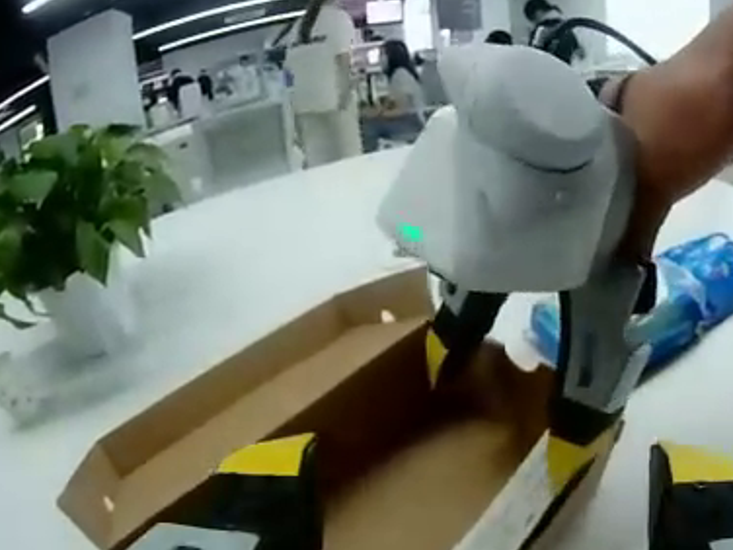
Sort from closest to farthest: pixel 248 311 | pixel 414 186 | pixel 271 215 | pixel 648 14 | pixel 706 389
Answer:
1. pixel 414 186
2. pixel 706 389
3. pixel 248 311
4. pixel 271 215
5. pixel 648 14

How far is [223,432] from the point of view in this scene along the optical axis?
1.096 feet

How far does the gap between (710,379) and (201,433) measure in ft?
1.523

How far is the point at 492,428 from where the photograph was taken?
0.299 metres

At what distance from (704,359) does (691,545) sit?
351mm

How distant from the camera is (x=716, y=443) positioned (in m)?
0.215

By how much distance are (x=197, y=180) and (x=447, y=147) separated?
6.300ft

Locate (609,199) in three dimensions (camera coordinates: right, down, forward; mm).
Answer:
(75, -24, 113)

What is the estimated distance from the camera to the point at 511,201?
0.102 meters

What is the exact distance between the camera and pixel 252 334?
1.580 ft

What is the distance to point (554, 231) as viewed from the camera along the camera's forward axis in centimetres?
10.7

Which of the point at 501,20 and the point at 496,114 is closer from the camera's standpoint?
the point at 496,114

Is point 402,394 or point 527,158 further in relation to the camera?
point 402,394

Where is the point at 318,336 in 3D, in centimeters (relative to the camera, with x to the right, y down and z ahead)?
(-5.0, 6.1, 41.8)

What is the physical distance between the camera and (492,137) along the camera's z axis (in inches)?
3.76

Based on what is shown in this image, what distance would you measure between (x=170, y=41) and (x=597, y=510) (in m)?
7.298

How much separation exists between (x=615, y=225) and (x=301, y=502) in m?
0.127

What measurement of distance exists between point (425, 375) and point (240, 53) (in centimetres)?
690.6

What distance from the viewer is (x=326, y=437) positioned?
26.4 centimetres

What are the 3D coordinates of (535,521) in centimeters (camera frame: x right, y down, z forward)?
(7.4, 12.1, 16.3)

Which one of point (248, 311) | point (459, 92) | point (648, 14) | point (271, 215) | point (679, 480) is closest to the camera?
point (679, 480)

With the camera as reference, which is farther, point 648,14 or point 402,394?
point 648,14

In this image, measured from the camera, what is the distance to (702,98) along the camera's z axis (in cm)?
10.0
